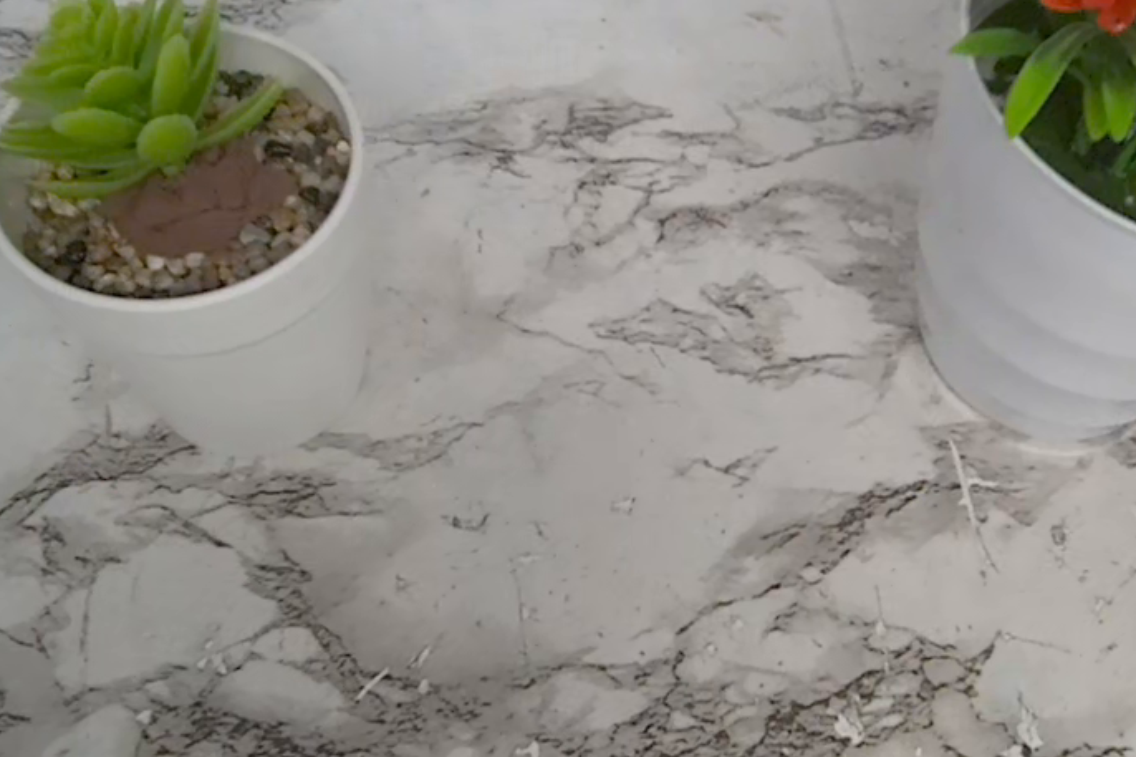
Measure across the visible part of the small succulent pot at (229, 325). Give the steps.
True span ≈ 8.0 cm
Edges: (65, 326), (368, 187)
Span in pixels = √((368 - 65)² + (326 - 187)²) = 333 px
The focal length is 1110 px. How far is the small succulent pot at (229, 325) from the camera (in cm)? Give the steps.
Depth = focal length × true span / span in pixels = 1110 × 8.0 / 333 = 26.7 cm
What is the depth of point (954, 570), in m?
0.35
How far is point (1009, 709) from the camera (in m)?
0.34
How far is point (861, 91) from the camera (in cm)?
44.5
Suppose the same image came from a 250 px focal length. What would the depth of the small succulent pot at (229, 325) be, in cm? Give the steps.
Depth = focal length × true span / span in pixels = 250 × 8.0 / 333 = 6.0 cm
